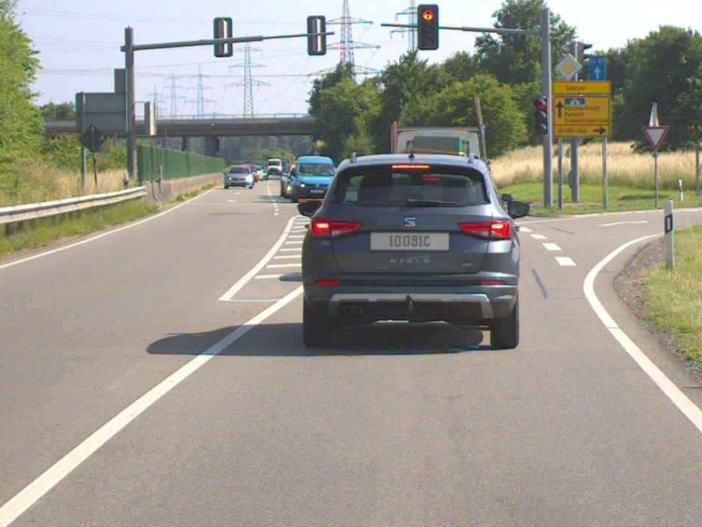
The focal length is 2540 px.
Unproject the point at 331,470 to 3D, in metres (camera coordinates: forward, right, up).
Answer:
(12.37, -0.09, -1.00)

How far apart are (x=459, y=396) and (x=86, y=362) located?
158 inches

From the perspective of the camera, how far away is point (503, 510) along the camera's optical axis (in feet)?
36.4

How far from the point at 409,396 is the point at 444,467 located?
12.3 feet

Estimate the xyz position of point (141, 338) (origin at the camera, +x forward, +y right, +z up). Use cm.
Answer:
(2189, -179, -63)

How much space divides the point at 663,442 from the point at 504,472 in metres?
1.71

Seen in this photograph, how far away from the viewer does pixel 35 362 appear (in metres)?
19.4

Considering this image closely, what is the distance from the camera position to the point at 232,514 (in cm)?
1111

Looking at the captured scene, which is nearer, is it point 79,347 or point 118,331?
point 79,347

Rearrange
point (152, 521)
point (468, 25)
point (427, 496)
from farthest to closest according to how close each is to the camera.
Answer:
point (468, 25), point (427, 496), point (152, 521)

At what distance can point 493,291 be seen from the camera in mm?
19941

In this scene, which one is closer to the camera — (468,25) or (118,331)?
(118,331)

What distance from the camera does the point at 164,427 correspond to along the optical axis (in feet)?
47.6

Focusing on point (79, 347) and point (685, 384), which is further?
point (79, 347)

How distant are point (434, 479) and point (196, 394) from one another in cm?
468

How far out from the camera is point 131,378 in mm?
17851

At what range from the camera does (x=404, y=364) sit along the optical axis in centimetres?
1918

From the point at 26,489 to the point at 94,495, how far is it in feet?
1.81

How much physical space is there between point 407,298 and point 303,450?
21.8ft

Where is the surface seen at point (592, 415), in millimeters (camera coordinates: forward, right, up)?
(15274, 1454, -906)

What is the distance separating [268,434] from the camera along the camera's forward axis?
1416 centimetres

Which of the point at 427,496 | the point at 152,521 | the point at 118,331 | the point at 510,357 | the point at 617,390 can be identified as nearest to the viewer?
the point at 152,521

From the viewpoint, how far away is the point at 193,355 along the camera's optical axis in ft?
65.7
